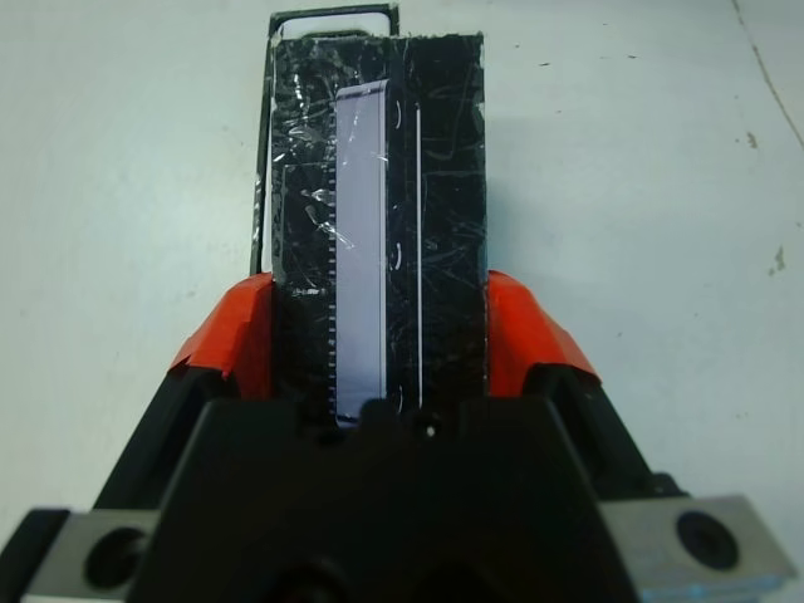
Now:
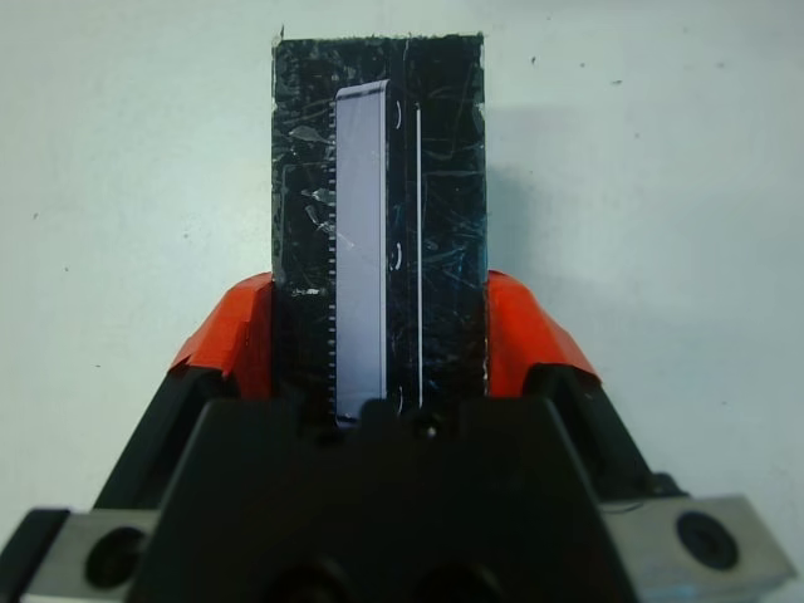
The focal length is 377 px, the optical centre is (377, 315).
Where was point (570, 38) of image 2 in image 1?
[491, 26]
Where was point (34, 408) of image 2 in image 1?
out of view
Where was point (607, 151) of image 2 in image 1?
[519, 129]
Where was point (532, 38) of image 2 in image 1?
[457, 23]
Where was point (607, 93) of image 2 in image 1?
[521, 78]
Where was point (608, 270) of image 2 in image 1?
[519, 233]
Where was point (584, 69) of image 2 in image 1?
[502, 56]
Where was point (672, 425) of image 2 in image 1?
hidden
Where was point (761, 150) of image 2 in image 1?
[645, 133]
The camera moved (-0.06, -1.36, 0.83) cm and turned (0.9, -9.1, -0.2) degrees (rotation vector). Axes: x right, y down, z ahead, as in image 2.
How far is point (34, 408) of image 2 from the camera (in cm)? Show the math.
In image 1: out of view, so can't triangulate
Depth ≈ 15.3 cm
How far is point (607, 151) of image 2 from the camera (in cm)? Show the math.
In image 1: (519, 129)
Lens distortion: small
Without the rotation = (519, 129) rotated by (-0.9, 9.1, 0.2) degrees = (592, 123)
Shift in y = 123 - 151 = -28 px
Pixels from centre = 123 - 315 = -192 px
Depth = (focal length * move down - pixels from centre * move ahead) / shift = (377 * (-1.36) - (-192) * 0.83) / (-28) = (-512.72 - (-159.36)) / (-28) = -353.36 / (-28) = 12.6 cm
